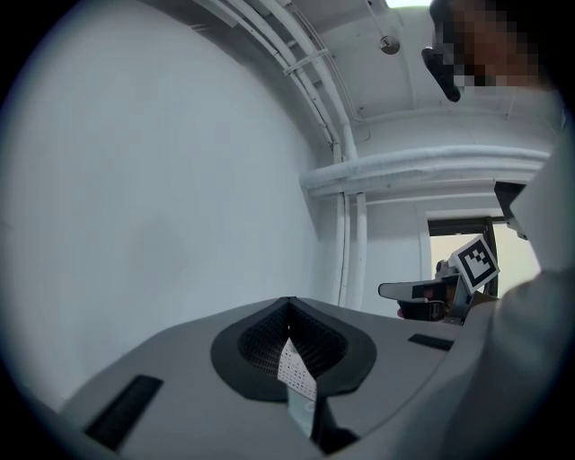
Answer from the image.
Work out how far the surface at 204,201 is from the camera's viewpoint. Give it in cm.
57.1 cm

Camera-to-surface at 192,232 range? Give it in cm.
52.7 cm

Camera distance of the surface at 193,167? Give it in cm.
51.8 cm

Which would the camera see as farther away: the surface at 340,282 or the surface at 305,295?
The surface at 305,295

